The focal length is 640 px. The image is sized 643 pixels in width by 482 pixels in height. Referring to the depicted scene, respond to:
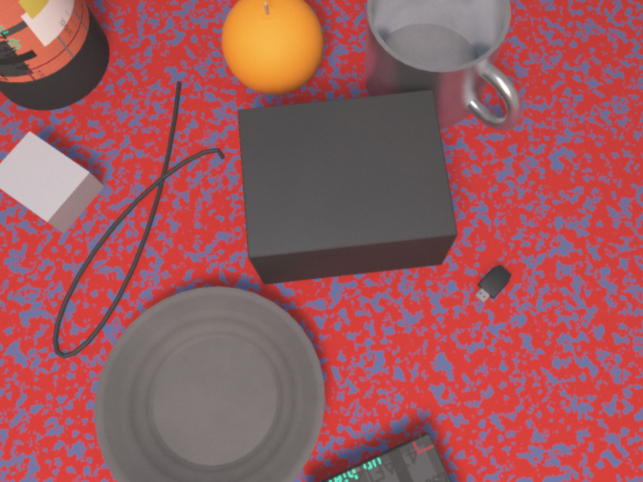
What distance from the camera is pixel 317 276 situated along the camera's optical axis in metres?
0.432

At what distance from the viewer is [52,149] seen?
446 millimetres

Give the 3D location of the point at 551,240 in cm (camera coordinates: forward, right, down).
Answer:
(43.8, 15.9, 0.0)

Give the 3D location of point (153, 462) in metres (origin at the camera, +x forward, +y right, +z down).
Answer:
(0.399, -0.103, 0.136)

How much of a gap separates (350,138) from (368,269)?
0.297 ft

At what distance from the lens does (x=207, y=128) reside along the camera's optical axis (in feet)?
1.556

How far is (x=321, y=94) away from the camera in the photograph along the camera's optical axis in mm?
478

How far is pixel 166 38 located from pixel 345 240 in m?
0.240

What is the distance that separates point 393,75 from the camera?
1.354 feet

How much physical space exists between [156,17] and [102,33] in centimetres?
4.3

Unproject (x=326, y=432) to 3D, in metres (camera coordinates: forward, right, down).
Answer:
(0.409, 0.004, 0.122)

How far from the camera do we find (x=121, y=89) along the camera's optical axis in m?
0.487

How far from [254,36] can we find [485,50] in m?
0.167

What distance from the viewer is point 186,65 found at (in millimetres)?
490

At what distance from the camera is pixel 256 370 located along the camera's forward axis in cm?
41.8

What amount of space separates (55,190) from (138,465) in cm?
18.7

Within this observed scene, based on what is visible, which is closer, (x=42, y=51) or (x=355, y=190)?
(x=355, y=190)

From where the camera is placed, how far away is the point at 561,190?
448 mm

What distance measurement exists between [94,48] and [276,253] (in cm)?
22.2
